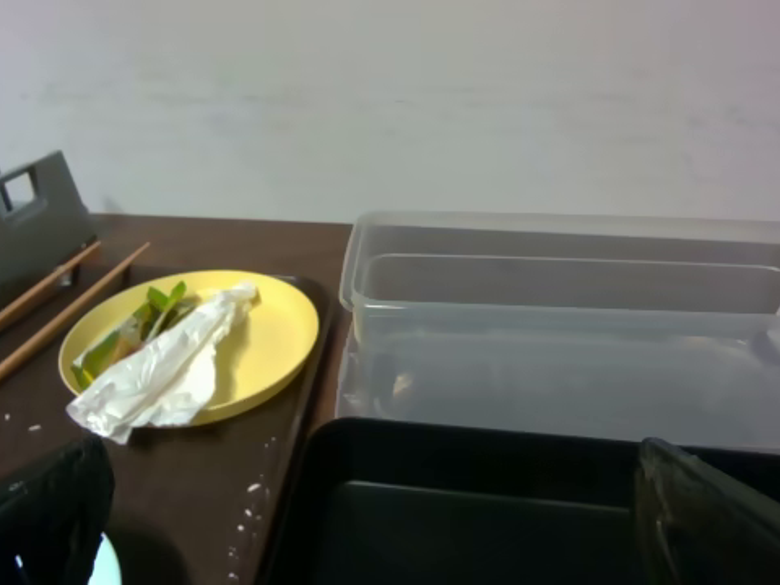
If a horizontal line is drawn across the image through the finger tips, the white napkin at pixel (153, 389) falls above it.
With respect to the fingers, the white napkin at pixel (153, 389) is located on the left.
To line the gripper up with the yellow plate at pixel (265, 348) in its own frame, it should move 8 cm to the left and 13 cm down.
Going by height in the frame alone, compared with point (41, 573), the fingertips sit higher.
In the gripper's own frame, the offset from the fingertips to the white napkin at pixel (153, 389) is 13 cm to the left, 12 cm down and 19 cm forward.
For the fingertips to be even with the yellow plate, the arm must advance 27 cm.
